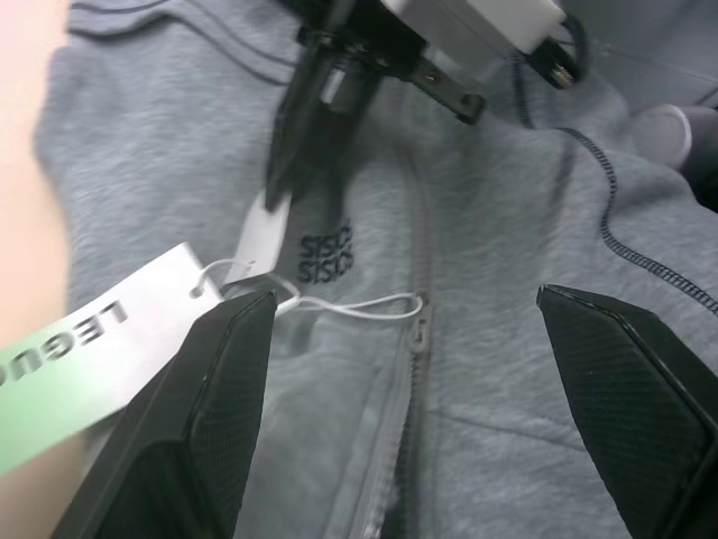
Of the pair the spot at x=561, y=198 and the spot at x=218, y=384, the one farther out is the spot at x=561, y=198.
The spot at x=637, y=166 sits 22 cm from the camera.
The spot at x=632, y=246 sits 20 cm from the camera.
